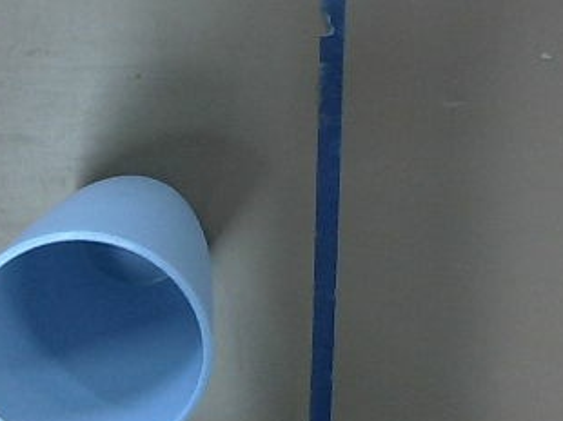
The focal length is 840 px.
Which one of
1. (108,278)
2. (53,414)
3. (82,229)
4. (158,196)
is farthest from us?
(108,278)

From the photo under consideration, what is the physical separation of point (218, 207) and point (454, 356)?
116mm

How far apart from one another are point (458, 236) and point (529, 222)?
2.8 centimetres

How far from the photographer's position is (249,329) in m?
0.34

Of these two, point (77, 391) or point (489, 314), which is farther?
point (489, 314)

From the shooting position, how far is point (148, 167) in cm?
31.8

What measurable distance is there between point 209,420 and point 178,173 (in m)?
0.11

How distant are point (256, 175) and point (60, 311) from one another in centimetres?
8.7

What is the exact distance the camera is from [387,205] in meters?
0.32

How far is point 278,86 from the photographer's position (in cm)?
30.6

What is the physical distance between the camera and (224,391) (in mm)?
351

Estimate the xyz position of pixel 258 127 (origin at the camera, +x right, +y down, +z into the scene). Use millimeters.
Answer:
(-8, -31, 311)

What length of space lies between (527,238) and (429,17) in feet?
0.32

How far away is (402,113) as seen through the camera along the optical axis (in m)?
0.31

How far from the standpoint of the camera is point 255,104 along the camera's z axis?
308 millimetres

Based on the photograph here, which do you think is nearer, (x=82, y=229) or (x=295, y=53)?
(x=82, y=229)

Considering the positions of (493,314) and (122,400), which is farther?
(493,314)

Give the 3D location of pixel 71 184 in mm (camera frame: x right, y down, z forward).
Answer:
(-80, -10, 320)

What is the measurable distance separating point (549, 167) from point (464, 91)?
0.05 metres

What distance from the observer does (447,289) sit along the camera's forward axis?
33.7cm

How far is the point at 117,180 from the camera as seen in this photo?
1.017 ft

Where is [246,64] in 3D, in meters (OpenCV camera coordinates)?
(-0.013, -0.053, 0.303)

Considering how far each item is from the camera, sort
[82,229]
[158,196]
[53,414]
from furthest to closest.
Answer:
[158,196] → [53,414] → [82,229]
